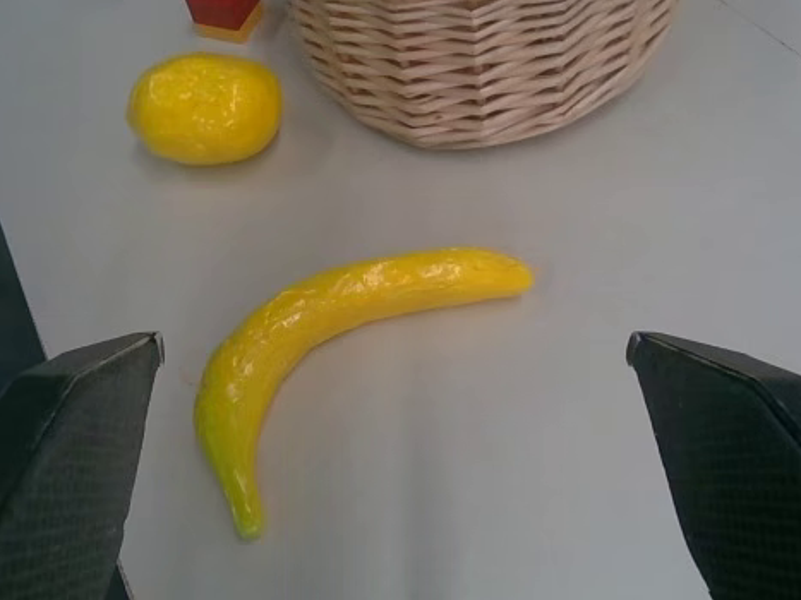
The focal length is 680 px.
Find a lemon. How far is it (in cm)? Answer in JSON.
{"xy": [204, 108], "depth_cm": 30.9}
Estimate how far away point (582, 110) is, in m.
0.31
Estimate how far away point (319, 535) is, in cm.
25.0
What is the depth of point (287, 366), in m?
0.27
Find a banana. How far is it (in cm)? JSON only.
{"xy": [326, 306], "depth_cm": 26.5}
